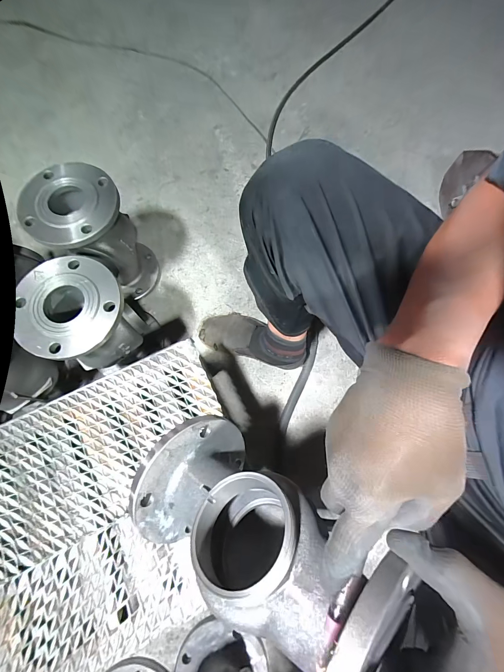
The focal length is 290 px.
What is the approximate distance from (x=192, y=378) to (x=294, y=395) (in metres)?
0.286

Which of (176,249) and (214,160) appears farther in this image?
(214,160)

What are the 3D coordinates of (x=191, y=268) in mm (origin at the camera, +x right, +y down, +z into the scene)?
(-167, -187, 812)

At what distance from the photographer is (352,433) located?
0.215 metres

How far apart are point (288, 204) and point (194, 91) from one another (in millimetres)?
1011

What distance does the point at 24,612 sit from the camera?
0.434m

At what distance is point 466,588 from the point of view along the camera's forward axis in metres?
0.196

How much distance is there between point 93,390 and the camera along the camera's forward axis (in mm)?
522

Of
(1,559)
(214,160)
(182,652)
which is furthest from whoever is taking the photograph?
(214,160)

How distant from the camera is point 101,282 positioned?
0.494 metres

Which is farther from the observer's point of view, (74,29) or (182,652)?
(74,29)

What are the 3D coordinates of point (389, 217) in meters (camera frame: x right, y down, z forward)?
(0.143, -0.123, 0.307)

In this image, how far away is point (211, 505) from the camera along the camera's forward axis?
310 millimetres

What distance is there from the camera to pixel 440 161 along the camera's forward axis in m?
0.943

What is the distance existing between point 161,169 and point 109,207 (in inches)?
16.32

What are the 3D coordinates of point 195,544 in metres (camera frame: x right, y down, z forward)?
(-0.054, 0.199, 0.281)

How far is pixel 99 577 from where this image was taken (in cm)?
44.8

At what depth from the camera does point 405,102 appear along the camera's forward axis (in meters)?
1.070

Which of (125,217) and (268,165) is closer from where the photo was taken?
(268,165)

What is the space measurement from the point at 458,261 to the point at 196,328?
617 mm

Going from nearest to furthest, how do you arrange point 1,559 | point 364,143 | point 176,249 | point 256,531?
point 256,531, point 1,559, point 176,249, point 364,143

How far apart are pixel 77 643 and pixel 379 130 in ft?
4.882

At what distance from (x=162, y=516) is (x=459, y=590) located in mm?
318
